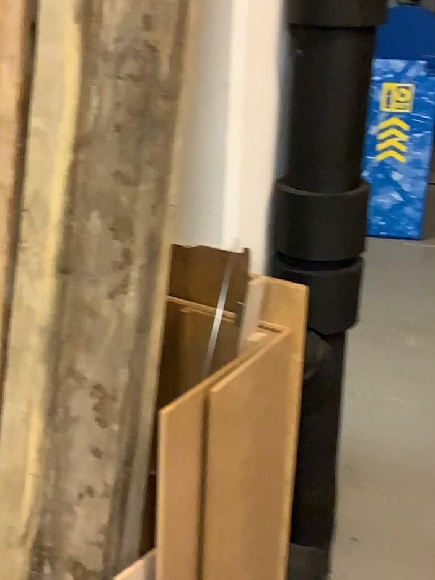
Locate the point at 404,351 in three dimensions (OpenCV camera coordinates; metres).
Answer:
(0.66, 0.22, 3.58)

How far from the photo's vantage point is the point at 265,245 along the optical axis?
2042mm

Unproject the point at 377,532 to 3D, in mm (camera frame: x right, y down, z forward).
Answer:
(403, 616, 2571)

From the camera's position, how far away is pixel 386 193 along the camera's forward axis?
4.72 m

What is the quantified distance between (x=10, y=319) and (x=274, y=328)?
54 centimetres

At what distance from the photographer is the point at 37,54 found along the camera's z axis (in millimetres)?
1659

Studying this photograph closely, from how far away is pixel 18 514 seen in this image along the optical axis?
6.03 ft

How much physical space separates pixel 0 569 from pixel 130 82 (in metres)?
0.96

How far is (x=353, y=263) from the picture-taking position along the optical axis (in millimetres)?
2133

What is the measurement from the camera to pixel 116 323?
5.55 ft

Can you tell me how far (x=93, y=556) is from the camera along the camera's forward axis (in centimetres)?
179

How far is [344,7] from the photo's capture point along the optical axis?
6.25 feet

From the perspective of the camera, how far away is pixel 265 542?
6.88 feet

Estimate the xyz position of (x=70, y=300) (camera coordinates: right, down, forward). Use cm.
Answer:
(-25, 2, 170)
